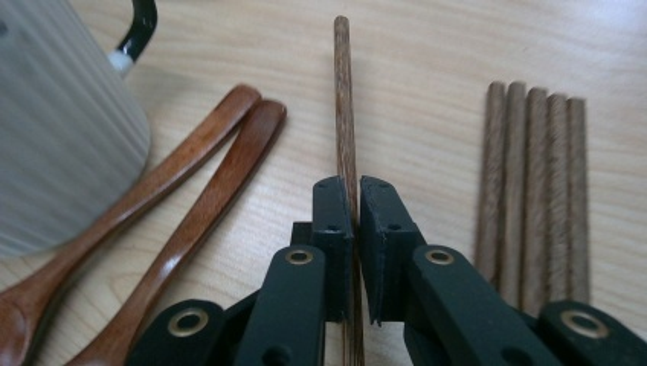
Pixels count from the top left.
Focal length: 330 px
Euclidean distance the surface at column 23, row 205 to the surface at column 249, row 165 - 7.3 centimeters
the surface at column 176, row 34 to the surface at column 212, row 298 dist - 15.9 centimeters
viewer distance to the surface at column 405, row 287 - 7.5 centimeters
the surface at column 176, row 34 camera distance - 19.5 centimeters
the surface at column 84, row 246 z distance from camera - 11.6 centimeters
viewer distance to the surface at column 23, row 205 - 10.3 centimeters
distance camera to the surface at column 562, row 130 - 13.4 centimeters
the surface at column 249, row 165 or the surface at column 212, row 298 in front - the surface at column 212, row 298
